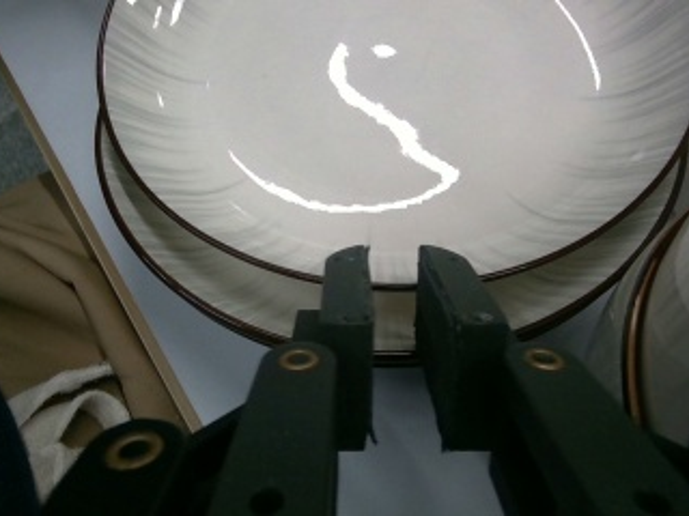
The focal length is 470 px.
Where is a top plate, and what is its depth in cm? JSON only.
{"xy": [390, 125], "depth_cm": 16.8}
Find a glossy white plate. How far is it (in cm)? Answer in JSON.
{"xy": [252, 297], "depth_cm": 11.1}
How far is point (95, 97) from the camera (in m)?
0.208
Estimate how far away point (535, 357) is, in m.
0.071
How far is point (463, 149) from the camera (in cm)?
16.2
